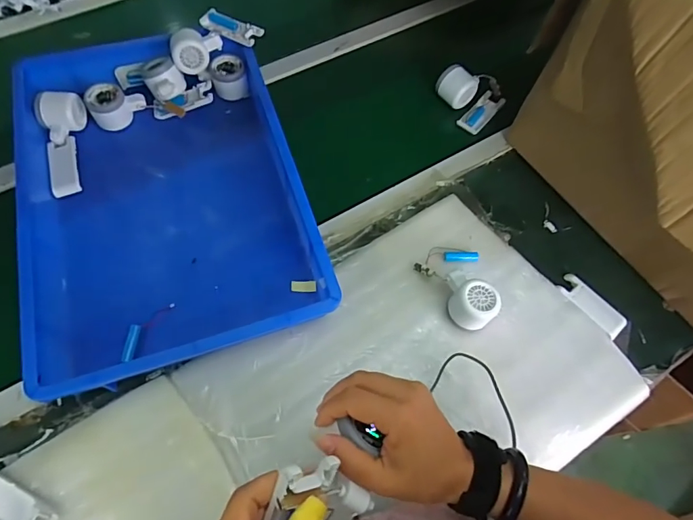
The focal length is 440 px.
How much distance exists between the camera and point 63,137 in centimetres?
68.6

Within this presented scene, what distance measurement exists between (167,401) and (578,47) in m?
0.679

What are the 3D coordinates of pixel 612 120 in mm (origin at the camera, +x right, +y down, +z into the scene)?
(330, -173, 547)

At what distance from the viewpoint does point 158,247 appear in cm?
62.6

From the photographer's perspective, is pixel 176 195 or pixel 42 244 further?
pixel 176 195

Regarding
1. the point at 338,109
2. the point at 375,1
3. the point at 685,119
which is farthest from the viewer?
the point at 375,1

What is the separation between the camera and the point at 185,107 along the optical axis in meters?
0.732

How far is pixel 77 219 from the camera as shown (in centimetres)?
63.1

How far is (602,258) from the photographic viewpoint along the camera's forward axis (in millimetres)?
663

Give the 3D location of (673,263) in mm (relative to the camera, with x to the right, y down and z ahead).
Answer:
(409, 4, 552)

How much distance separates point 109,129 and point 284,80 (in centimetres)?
32.2

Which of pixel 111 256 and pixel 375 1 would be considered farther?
pixel 375 1

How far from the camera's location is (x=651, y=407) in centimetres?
86.0

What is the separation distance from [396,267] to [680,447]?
111.0 centimetres

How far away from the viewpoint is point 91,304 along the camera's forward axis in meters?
0.569

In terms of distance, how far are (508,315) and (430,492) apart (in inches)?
13.65

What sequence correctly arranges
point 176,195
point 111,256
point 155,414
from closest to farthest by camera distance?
point 155,414, point 111,256, point 176,195

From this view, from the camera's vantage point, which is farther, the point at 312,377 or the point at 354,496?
the point at 312,377

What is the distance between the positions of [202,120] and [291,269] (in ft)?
1.050

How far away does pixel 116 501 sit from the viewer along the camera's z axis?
492 mm

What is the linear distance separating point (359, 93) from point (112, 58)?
422 mm

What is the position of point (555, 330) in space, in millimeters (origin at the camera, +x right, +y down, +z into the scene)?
(286, 97, 604)

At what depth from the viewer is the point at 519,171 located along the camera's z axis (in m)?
0.733
